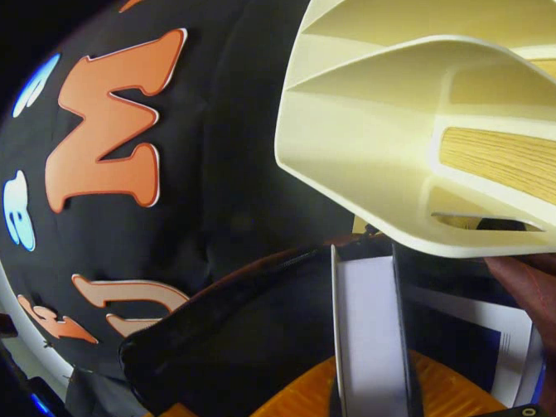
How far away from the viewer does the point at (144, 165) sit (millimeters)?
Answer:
Looks like 420 millimeters.
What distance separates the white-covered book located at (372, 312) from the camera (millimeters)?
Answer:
Its depth is about 110 millimeters.
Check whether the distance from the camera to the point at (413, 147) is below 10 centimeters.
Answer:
no
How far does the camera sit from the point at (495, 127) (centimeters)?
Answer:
Estimated at 16 centimeters.
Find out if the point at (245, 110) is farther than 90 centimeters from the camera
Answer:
no
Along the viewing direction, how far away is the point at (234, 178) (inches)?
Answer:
That's 19 inches.
